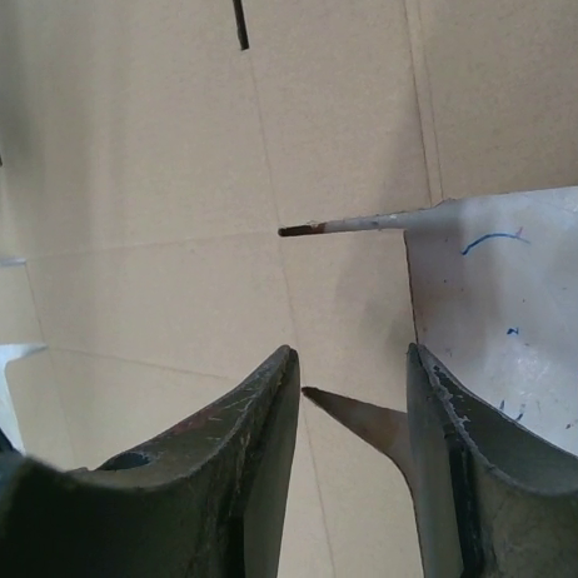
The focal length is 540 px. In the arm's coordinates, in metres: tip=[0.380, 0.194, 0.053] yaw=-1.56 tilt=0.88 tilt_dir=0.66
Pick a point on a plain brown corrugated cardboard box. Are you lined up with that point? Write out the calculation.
Plain brown corrugated cardboard box: at (419, 90)
Spot straight below the gripper: (396, 336)
Gap right in the image: about 0.008 m
Gap up in the image: about 0.071 m
Image right, in the arm's axes = (cos(yaw), sin(yaw)) = (cos(-1.56), sin(-1.56)) = (0.011, -1.000)
Image up, in the arm's axes = (-sin(yaw), cos(yaw)) = (1.000, 0.011)
Move = gap right * image right + gap up * image up = 0.008 * (0.011, -1.000) + 0.071 * (1.000, 0.011) = (0.071, -0.007) m
Target = tip + move = (0.380, 0.194) + (0.071, -0.007) = (0.451, 0.187) m
Distance to move = sqrt(0.071^2 + (-0.007)^2) = 0.071 m
Lined up (within 0.02 m)? 0.071 >= 0.02, so no
